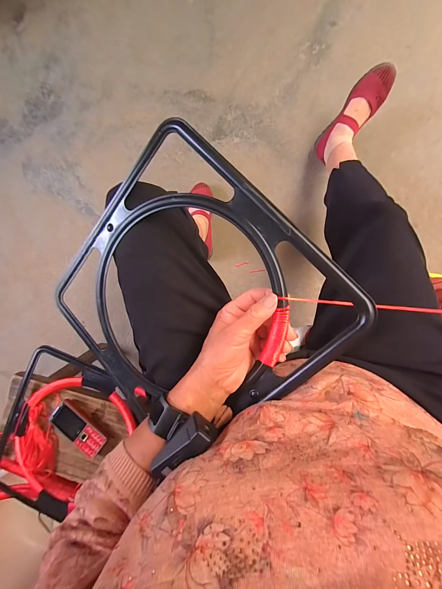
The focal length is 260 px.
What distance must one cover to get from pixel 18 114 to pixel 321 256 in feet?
4.270

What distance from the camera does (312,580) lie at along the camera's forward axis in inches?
5.69

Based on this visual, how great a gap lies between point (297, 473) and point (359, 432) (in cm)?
6.4

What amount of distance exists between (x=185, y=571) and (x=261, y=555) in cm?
4.8

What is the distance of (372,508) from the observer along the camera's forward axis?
0.162 m

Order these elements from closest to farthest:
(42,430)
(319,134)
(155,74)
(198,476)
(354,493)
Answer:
(354,493)
(198,476)
(42,430)
(319,134)
(155,74)

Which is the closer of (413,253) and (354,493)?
(354,493)

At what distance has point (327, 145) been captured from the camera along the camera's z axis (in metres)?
0.750

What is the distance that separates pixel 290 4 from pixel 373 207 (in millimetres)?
895

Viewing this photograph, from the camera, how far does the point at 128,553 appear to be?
188mm

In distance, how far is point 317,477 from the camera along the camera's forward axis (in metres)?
0.186

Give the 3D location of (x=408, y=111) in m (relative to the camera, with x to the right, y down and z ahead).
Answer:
(0.575, -0.563, 0.804)

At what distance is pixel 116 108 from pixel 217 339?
1.053m

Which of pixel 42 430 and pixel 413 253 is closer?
pixel 413 253

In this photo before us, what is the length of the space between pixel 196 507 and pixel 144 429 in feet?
0.441

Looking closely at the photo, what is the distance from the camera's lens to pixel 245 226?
0.295 meters

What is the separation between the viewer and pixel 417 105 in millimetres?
802

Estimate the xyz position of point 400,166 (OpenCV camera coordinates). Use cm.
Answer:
(55.3, -39.5, 80.5)

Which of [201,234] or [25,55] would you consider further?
[25,55]

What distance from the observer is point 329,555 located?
152 mm

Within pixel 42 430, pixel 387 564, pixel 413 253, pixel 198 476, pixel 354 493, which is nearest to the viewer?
pixel 387 564

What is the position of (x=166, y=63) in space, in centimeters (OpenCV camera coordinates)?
(-19.1, -81.2, 91.7)

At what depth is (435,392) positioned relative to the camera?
13.06 inches
